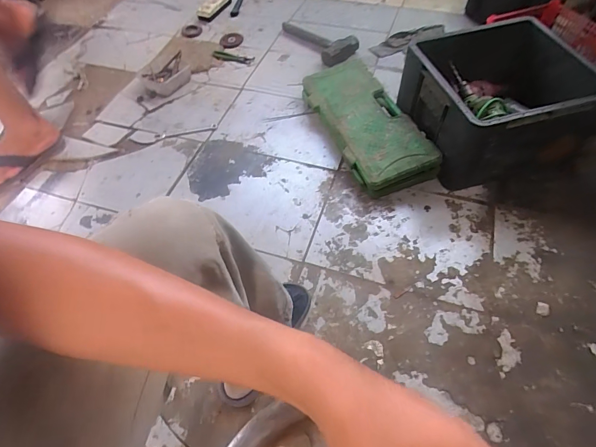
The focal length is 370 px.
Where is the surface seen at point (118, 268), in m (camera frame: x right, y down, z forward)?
(-0.112, 0.028, 0.229)

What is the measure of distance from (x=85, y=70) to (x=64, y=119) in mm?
242

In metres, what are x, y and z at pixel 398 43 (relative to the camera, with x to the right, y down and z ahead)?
(0.355, -0.634, 1.295)

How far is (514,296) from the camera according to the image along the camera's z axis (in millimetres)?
764

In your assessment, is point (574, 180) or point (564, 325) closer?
point (564, 325)

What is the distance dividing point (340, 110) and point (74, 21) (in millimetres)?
1323

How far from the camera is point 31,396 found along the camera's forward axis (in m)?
0.250

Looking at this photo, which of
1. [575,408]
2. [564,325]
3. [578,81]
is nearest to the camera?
[575,408]

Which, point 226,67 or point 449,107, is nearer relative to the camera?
point 449,107

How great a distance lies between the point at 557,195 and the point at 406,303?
469 millimetres

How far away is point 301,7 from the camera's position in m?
1.519

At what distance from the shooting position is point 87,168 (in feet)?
3.444

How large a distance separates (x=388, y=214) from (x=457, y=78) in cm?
41.0

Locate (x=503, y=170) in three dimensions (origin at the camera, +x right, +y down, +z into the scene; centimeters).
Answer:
(50.9, -13.0, 90.9)

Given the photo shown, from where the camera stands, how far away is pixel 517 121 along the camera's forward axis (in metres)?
0.766

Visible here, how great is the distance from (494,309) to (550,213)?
299 millimetres

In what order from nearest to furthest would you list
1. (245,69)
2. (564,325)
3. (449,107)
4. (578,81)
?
(564,325)
(449,107)
(578,81)
(245,69)

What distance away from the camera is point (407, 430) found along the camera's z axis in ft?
0.616

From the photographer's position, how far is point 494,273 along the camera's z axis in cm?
79.5

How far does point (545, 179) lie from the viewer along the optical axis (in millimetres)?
897

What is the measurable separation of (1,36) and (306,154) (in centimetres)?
85.4

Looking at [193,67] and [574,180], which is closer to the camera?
[574,180]

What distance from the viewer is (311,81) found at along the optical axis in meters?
1.127
